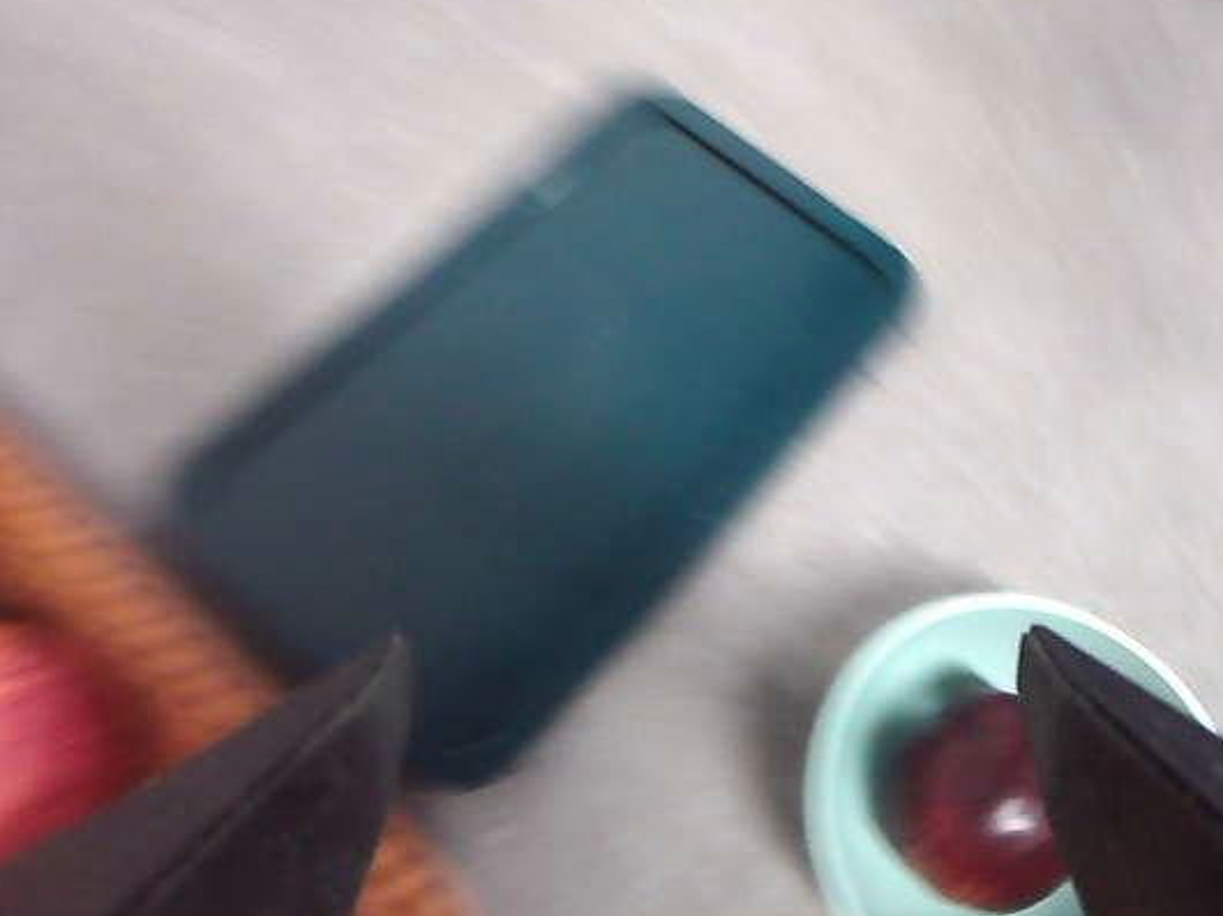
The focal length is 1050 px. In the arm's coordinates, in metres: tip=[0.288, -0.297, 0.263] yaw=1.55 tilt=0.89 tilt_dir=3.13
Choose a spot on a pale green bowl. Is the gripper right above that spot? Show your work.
Pale green bowl: at (949, 644)
Spot straight below the gripper: (736, 889)
Offset right in the image ≈ 0.074 m
Offset up in the image ≈ 0.075 m
Image right, in the arm's axes = (cos(yaw), sin(yaw)) = (cos(1.55), sin(1.55)) = (0.021, 1.000)
Image up, in the arm's axes = (-sin(yaw), cos(yaw)) = (-1.000, 0.021)
Move = offset right × image right + offset up × image up = 0.074 × (0.021, 1.000) + 0.075 × (-1.000, 0.021) = (-0.073, 0.076) m
Target = tip + move = (0.288, -0.297) + (-0.073, 0.076) = (0.215, -0.221) m
Distance to move = √((-0.073)² + 0.076²) = 0.105 m
Lined up (within 0.02 m)? 0.105 ≥ 0.02, so no
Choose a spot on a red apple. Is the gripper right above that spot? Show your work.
Red apple: at (970, 811)
Spot straight below the gripper: (736, 889)
Offset right in the image ≈ 0.066 m
Offset up in the image ≈ 0.014 m
Image right, in the arm's axes = (cos(yaw), sin(yaw)) = (cos(1.55), sin(1.55)) = (0.021, 1.000)
Image up, in the arm's axes = (-sin(yaw), cos(yaw)) = (-1.000, 0.021)
Move = offset right × image right + offset up × image up = 0.066 × (0.021, 1.000) + 0.014 × (-1.000, 0.021) = (-0.013, 0.066) m
Target = tip + move = (0.288, -0.297) + (-0.013, 0.066) = (0.275, -0.231) m
Distance to move = √((-0.013)² + 0.066²) = 0.067 m
Lined up (within 0.02 m)? 0.067 ≥ 0.02, so no
